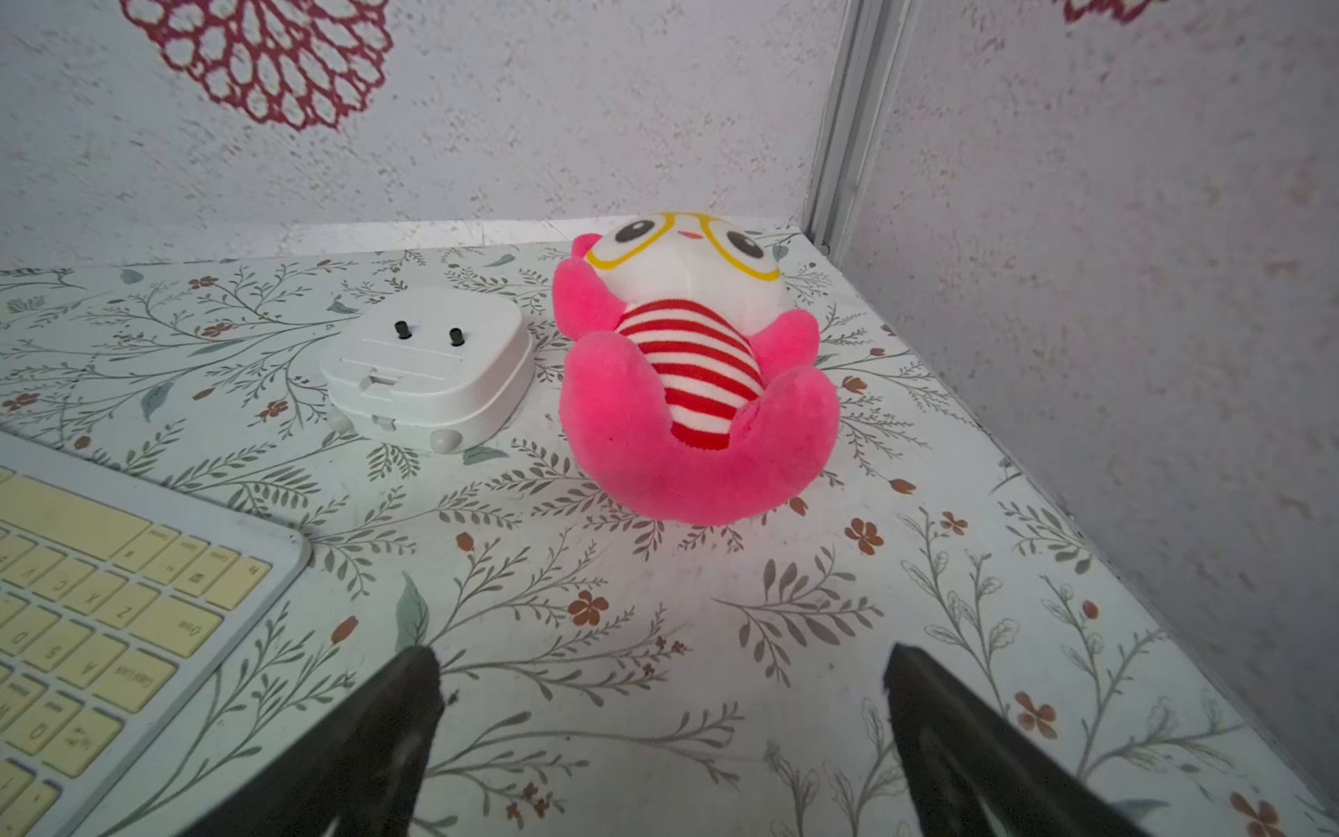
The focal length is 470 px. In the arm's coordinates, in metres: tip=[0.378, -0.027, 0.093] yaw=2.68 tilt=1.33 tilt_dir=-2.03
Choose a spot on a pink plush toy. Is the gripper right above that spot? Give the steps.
Pink plush toy: at (699, 402)
Where the gripper would land: (664, 794)
Gap right in the image ≈ 0.013 m
Gap up in the image ≈ 0.105 m
Image right, in the arm's axes = (cos(yaw), sin(yaw)) = (cos(2.68), sin(2.68)) = (-0.895, 0.445)
Image up, in the arm's axes = (-sin(yaw), cos(yaw)) = (-0.445, -0.895)
Move = gap right · image right + gap up · image up = 0.013 · (-0.895, 0.445) + 0.105 · (-0.445, -0.895) = (-0.058, -0.088) m
Target = tip + move = (0.378, -0.027) + (-0.058, -0.088) = (0.320, -0.115) m
Distance to move = √((-0.058)² + (-0.088)²) = 0.105 m
Lined up (within 0.02 m)? 0.105 ≥ 0.02, so no
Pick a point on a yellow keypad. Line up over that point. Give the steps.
Yellow keypad: at (137, 675)
Where the gripper would land: (664, 794)
Gap right in the image ≈ -0.188 m
Gap up in the image ≈ 0.029 m
Image right, in the arm's axes = (cos(yaw), sin(yaw)) = (cos(2.68), sin(2.68)) = (-0.895, 0.445)
Image up, in the arm's axes = (-sin(yaw), cos(yaw)) = (-0.445, -0.895)
Move = gap right · image right + gap up · image up = -0.188 · (-0.895, 0.445) + 0.029 · (-0.445, -0.895) = (0.155, -0.110) m
Target = tip + move = (0.378, -0.027) + (0.155, -0.110) = (0.533, -0.137) m
Distance to move = √(0.155² + (-0.110)²) = 0.190 m
Lined up before moving (within 0.02 m)? 0.190 ≥ 0.02, so no
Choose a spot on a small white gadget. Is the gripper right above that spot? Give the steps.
Small white gadget: at (429, 370)
Where the gripper would land: (664, 794)
Gap right in the image ≈ -0.116 m
Gap up in the image ≈ 0.146 m
Image right, in the arm's axes = (cos(yaw), sin(yaw)) = (cos(2.68), sin(2.68)) = (-0.895, 0.445)
Image up, in the arm's axes = (-sin(yaw), cos(yaw)) = (-0.445, -0.895)
Move = gap right · image right + gap up · image up = -0.116 · (-0.895, 0.445) + 0.146 · (-0.445, -0.895) = (0.039, -0.182) m
Target = tip + move = (0.378, -0.027) + (0.039, -0.182) = (0.417, -0.209) m
Distance to move = √(0.039² + (-0.182)²) = 0.186 m
Lined up (within 0.02 m)? 0.186 ≥ 0.02, so no
